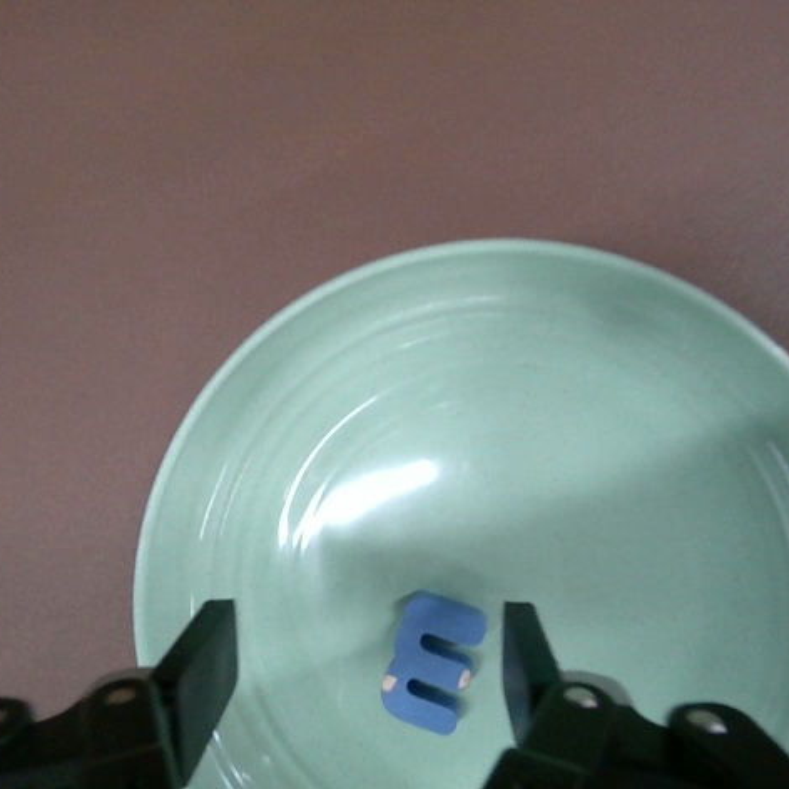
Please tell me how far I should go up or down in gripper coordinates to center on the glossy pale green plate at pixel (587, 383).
Up 67 mm

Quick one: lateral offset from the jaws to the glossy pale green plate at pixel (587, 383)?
Right 61 mm

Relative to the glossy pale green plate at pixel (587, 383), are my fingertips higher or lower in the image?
Lower

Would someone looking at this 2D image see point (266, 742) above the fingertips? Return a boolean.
False

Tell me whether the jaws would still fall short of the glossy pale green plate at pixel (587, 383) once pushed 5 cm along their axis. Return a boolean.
False

